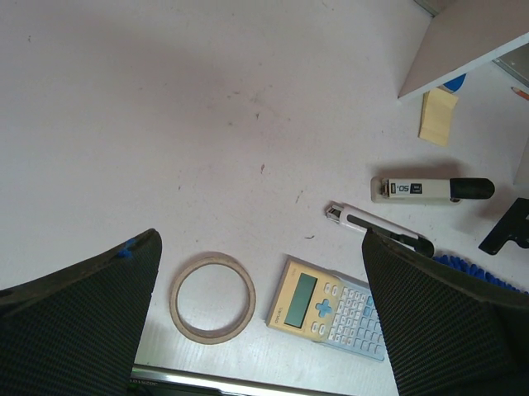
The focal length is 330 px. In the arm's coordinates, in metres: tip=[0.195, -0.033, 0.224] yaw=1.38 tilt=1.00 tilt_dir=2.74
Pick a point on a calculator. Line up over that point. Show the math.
Calculator: at (322, 307)
Where the gripper would land: (199, 230)
Offset right in the picture: about 0.141 m
Offset up in the picture: about -0.089 m
Picture right, in the arm's axes = (cos(yaw), sin(yaw)) = (cos(1.38), sin(1.38)) = (0.190, 0.982)
Picture up, in the arm's axes = (-sin(yaw), cos(yaw)) = (-0.982, 0.190)
Move = offset right * picture right + offset up * picture up = 0.141 * (0.190, 0.982) + (-0.089) * (-0.982, 0.190) = (0.114, 0.122) m
Goal = tip + move = (0.195, -0.033) + (0.114, 0.122) = (0.309, 0.089) m
Distance to move = sqrt(0.114^2 + 0.122^2) = 0.167 m
Lined up before the move (within 0.02 m)? 0.167 >= 0.02, so no
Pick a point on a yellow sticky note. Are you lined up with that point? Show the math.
Yellow sticky note: at (440, 102)
Where the gripper would land: (199, 230)
Offset right in the picture: about 0.333 m
Offset up in the picture: about 0.181 m
Picture right, in the arm's axes = (cos(yaw), sin(yaw)) = (cos(1.38), sin(1.38)) = (0.190, 0.982)
Picture up, in the arm's axes = (-sin(yaw), cos(yaw)) = (-0.982, 0.190)
Move = offset right * picture right + offset up * picture up = 0.333 * (0.190, 0.982) + 0.181 * (-0.982, 0.190) = (-0.114, 0.361) m
Goal = tip + move = (0.195, -0.033) + (-0.114, 0.361) = (0.081, 0.328) m
Distance to move = sqrt((-0.114)^2 + 0.361^2) = 0.379 m
Lined up (within 0.02 m)? 0.379 >= 0.02, so no
